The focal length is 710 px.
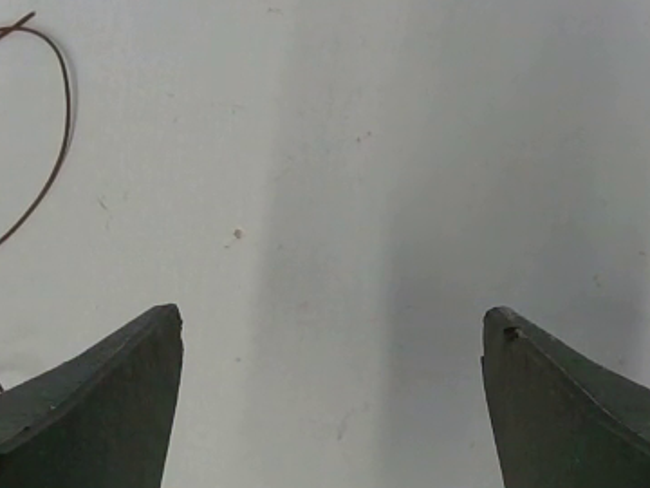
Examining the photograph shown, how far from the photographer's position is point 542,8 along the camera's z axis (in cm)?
22.2

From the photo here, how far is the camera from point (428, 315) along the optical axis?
227mm

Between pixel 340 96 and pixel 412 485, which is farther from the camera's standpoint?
pixel 340 96

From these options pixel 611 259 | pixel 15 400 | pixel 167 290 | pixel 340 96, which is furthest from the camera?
pixel 167 290

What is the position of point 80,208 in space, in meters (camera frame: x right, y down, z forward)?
(-0.105, -0.015, 0.299)

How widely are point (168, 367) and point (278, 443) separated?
0.385ft

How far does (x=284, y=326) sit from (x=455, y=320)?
0.204 feet

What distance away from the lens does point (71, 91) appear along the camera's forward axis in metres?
0.309

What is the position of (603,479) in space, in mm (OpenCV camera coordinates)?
(33, 28, 82)

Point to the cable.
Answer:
(69, 118)

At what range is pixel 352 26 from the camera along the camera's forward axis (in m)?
0.251

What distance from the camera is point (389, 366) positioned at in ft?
0.760

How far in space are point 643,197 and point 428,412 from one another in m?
0.092

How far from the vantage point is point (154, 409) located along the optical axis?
0.419ft

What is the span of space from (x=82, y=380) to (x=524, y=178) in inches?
6.19

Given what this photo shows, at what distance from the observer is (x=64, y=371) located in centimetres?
10.6

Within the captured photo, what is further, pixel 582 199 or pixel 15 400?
pixel 582 199

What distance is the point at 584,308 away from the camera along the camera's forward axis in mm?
207
